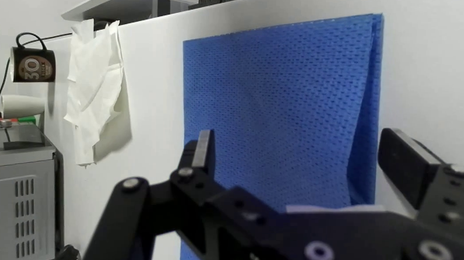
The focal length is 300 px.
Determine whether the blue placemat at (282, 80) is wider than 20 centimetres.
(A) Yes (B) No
B
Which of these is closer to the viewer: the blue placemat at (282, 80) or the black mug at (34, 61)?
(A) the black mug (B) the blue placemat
B
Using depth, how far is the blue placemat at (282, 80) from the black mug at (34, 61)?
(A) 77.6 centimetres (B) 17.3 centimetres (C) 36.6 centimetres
A
